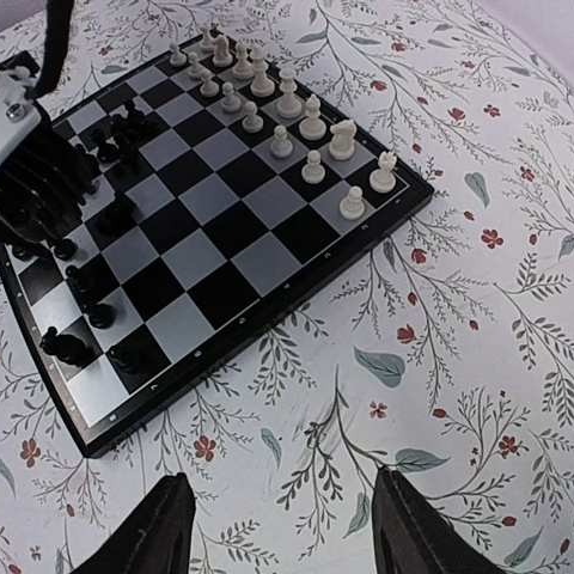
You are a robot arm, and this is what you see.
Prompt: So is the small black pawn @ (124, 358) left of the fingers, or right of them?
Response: left

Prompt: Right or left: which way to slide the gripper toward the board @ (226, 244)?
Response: left

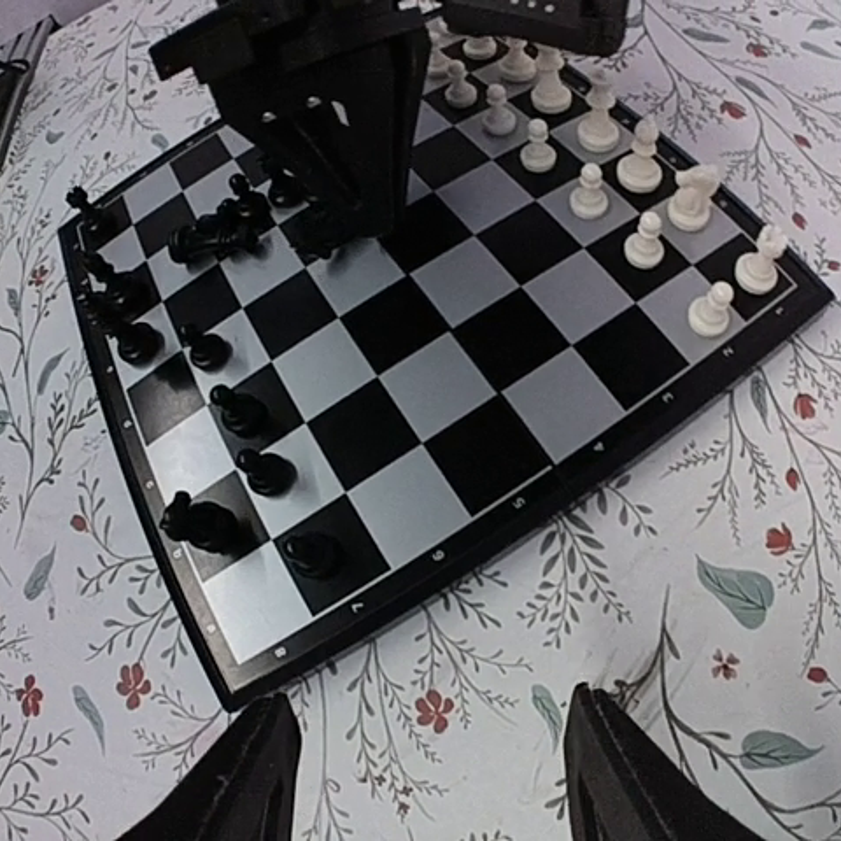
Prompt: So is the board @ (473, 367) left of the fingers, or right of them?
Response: right

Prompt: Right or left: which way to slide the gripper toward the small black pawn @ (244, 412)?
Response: left

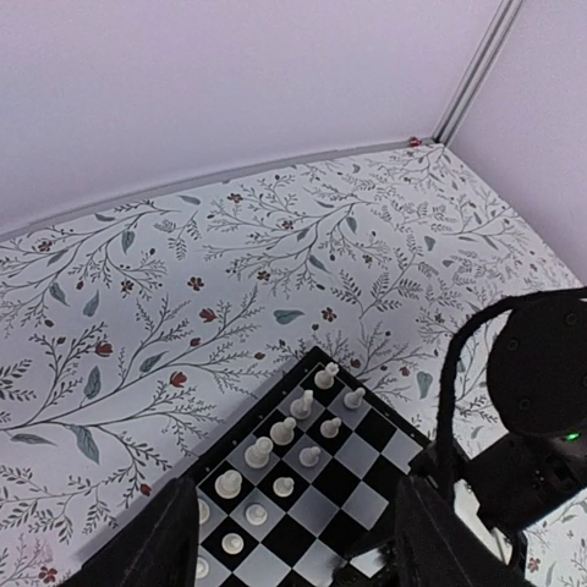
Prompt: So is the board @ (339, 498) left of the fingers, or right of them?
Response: right

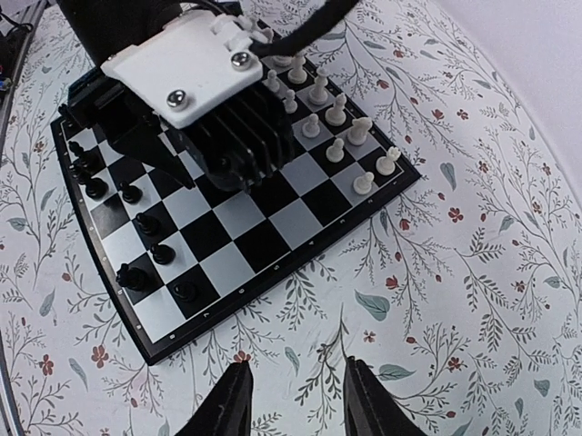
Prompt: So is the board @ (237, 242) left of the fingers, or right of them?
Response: left

